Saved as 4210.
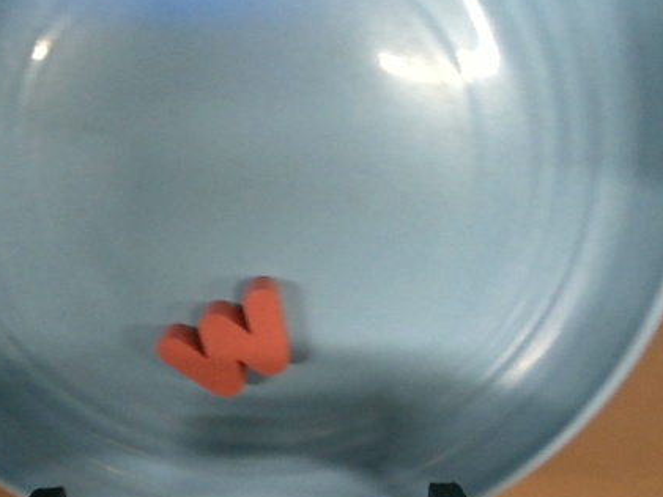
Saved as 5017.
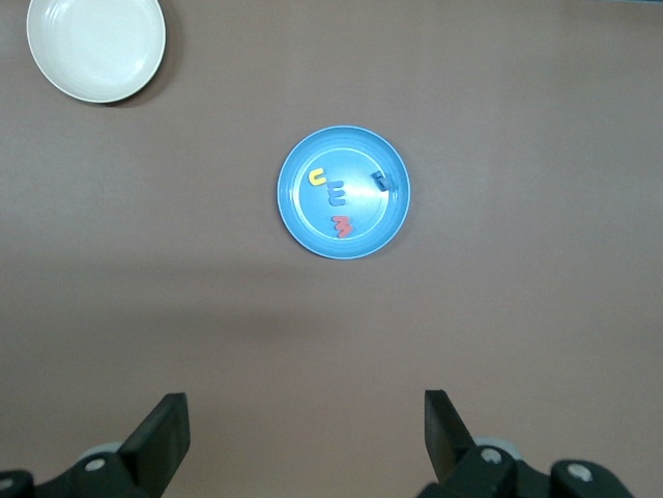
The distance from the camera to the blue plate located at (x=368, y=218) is 616 mm.
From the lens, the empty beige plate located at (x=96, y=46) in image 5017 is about 594 mm away.
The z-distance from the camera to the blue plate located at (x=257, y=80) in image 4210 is 143 mm.
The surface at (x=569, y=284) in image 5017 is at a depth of 628 mm.
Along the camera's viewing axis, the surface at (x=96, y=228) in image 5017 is 619 mm out.
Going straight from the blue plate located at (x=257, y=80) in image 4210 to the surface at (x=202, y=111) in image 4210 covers 15 mm.
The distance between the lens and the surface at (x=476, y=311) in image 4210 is 162 mm.
